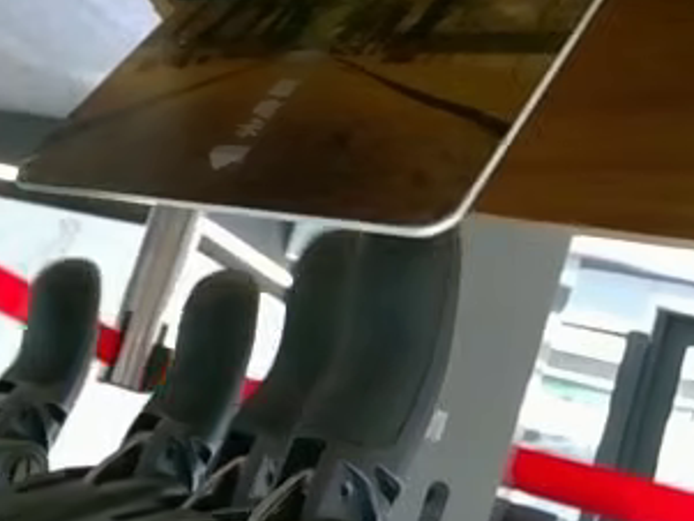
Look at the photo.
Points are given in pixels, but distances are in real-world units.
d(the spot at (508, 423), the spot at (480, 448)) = 3.6 centimeters
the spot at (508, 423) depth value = 95.9 centimeters
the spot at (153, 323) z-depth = 135.9 centimeters
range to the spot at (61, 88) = 318.2 centimeters
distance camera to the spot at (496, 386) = 97.4 centimeters
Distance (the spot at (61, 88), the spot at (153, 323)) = 204.2 centimeters
